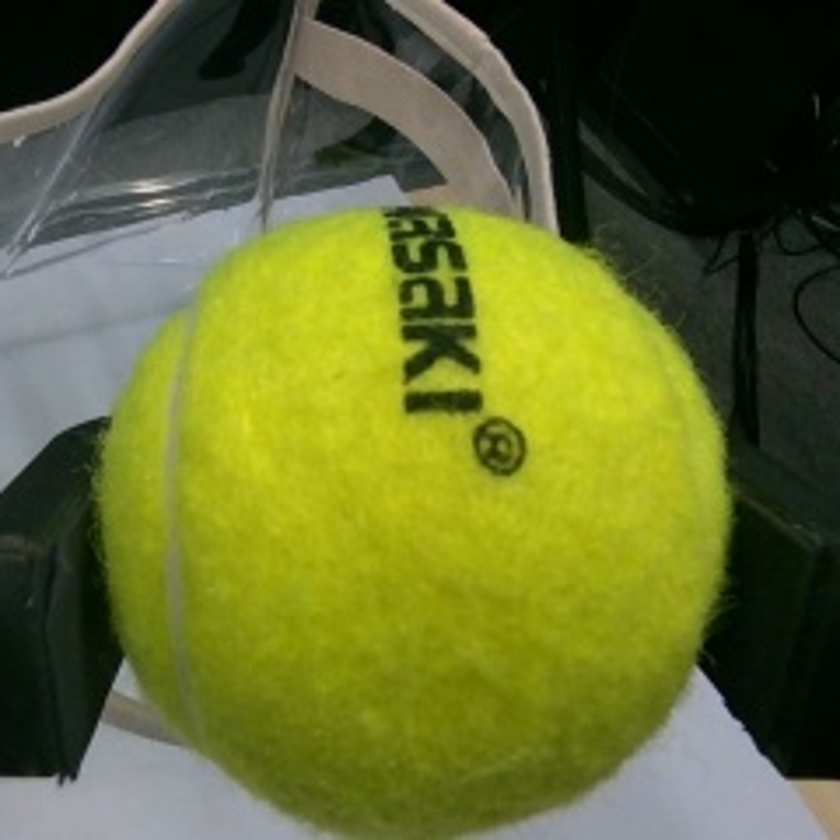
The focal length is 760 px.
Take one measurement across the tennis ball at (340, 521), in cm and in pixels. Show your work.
Physical span ≈ 5.8 cm
Edge pixels: (103, 521), (726, 521)
Apparent span = 726 - 103 = 623 px
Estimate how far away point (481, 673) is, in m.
0.061
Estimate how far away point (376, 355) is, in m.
0.065
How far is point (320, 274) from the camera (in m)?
0.073
